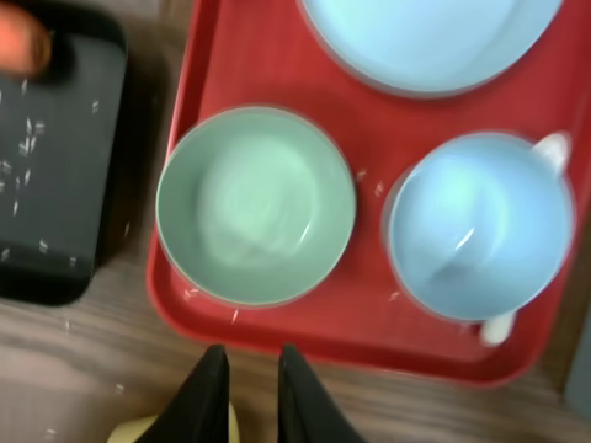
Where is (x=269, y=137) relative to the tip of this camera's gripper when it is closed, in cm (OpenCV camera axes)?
(-0.8, -9.0, 16.9)

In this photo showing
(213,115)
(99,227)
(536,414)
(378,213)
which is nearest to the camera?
(99,227)

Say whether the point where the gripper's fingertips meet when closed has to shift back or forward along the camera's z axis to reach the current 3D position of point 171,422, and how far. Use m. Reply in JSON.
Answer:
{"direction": "back", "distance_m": 0.036}

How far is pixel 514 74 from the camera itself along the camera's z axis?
299 mm

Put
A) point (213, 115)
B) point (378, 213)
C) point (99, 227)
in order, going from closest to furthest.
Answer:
point (99, 227) → point (213, 115) → point (378, 213)

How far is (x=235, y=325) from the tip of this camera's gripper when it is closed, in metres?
0.20

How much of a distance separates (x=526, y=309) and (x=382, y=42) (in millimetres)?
226

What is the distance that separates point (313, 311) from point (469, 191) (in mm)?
140

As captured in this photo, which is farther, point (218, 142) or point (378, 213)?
point (378, 213)

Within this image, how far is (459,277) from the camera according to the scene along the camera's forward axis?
0.30m

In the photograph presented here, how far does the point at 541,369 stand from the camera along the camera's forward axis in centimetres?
33.5

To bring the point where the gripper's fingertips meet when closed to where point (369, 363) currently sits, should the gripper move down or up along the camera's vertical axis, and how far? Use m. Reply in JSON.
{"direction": "down", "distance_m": 0.071}

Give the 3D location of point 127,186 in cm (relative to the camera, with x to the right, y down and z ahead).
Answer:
(-11.9, -2.5, 27.1)

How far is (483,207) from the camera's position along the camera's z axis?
0.966 feet

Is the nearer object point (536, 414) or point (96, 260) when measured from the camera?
point (96, 260)

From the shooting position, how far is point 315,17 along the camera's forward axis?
0.880 feet

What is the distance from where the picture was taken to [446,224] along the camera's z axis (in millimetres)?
303

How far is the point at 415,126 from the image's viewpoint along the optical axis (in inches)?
11.55

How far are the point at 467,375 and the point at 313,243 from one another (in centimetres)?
16.0

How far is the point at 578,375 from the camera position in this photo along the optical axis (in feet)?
1.09

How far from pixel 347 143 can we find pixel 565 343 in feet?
0.78

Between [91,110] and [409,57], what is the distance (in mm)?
220

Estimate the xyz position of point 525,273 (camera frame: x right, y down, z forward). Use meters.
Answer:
(0.147, 0.034, 0.270)

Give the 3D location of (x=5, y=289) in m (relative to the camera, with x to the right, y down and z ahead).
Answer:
(-0.187, 0.044, 0.239)

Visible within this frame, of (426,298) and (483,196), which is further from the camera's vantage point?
(483,196)

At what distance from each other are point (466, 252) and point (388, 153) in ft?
0.30

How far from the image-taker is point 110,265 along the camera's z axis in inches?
10.85
